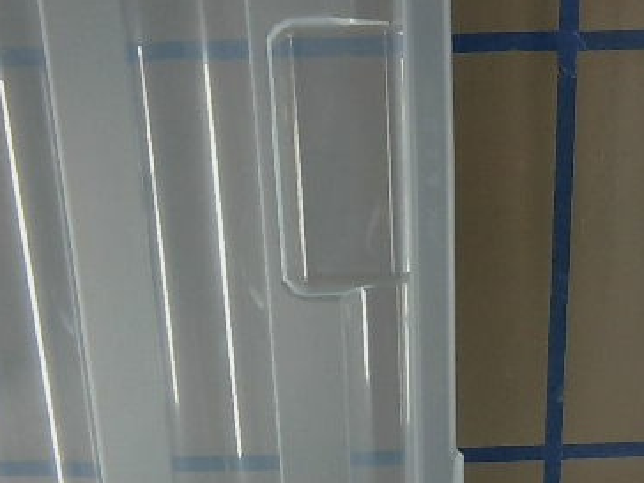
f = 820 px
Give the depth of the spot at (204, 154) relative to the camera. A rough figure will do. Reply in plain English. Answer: The spot at (204, 154) sits 17 in from the camera.
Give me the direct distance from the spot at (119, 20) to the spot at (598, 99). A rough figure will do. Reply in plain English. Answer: The direct distance between the spot at (119, 20) and the spot at (598, 99) works out to 10 in.
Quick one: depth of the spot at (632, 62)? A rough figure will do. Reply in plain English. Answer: The estimated depth of the spot at (632, 62) from the camera is 16 in.
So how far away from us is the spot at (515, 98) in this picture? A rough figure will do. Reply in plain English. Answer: Along the camera's viewing axis, the spot at (515, 98) is 17 in out.
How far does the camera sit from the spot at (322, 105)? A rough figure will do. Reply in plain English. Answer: Measured from the camera, the spot at (322, 105) is 17 in away.
